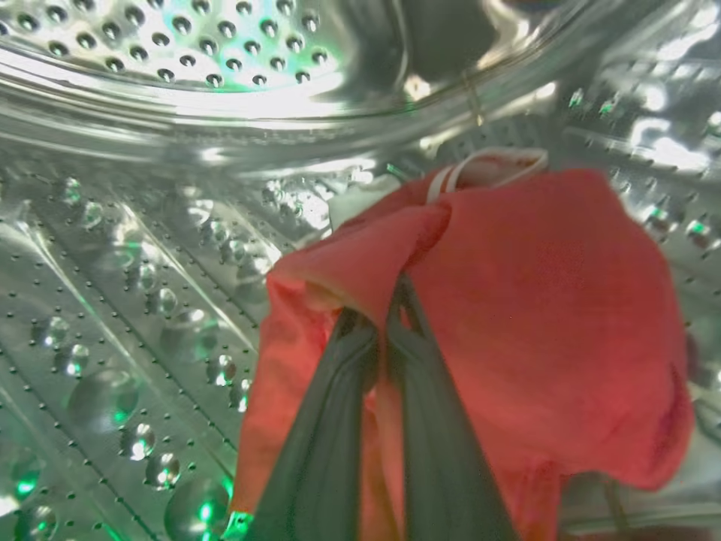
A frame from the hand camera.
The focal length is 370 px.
**Question:** I want to know how far the spot at pixel 155,446 is from the camera. In centimetres, please.
**Answer:** 16.9

**Question:** I'd like the distance from the camera to the spot at pixel 81,197. In centimetres, please.
**Answer:** 20.4

**Question:** what is distance between the spot at pixel 15,403 and the spot at pixel 81,197
In centimetres, please.
**Answer:** 10.5

**Question:** Give me the depth of the spot at pixel 15,403. In centimetres, please.
**Answer:** 16.1

**Question:** what is distance of the spot at pixel 119,496 to the camera
In centimetres, please.
**Answer:** 15.8

**Question:** Give the 3D distance separating the spot at pixel 5,444 and the spot at pixel 119,496. In centimetres, please.
**Answer:** 5.3

